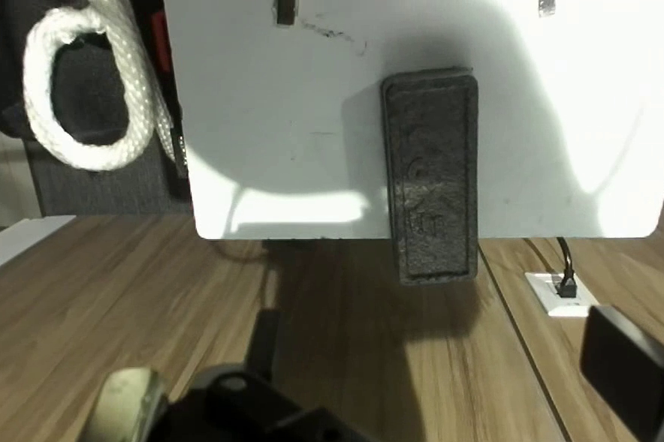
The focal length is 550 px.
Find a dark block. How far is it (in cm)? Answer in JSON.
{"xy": [435, 112], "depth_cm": 30.8}
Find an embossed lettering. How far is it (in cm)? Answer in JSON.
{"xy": [429, 224], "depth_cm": 34.2}
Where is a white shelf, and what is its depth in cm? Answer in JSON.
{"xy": [279, 164], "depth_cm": 35.0}
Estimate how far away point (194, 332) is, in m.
0.813
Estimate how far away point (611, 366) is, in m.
0.145
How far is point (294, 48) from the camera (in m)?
0.320
